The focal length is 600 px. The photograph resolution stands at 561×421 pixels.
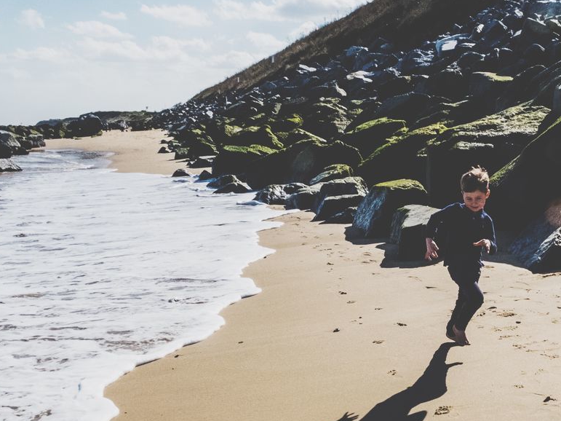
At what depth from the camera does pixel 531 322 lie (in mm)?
4494

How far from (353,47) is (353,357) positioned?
29609mm

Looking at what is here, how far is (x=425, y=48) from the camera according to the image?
1059 inches

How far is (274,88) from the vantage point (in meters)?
34.3

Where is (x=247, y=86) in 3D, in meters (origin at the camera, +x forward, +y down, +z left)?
(50.09, -10.49, 2.85)

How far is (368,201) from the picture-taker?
27.7 ft

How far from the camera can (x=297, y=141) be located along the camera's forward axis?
14.7 meters

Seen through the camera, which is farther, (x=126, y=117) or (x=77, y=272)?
(x=126, y=117)

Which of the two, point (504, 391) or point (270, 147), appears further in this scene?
point (270, 147)

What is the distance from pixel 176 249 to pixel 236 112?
22.8 metres

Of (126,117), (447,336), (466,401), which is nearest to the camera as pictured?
(466,401)

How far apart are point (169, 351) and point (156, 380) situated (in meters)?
0.52

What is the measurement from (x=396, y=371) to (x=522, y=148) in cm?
485

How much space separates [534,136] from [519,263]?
8.48 feet

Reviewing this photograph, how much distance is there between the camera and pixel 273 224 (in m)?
9.93

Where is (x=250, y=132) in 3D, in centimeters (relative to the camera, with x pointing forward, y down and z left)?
(1787, -234, 91)

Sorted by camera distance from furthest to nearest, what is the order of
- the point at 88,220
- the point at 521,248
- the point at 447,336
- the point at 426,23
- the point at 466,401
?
the point at 426,23 → the point at 88,220 → the point at 521,248 → the point at 447,336 → the point at 466,401

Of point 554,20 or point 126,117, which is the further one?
point 126,117

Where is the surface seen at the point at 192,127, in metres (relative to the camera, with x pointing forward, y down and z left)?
(34.65, -4.89, 5.17)

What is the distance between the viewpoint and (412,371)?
387 centimetres

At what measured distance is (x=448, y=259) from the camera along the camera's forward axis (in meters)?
4.51

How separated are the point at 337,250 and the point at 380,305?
2392mm

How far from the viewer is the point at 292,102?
76.6 ft
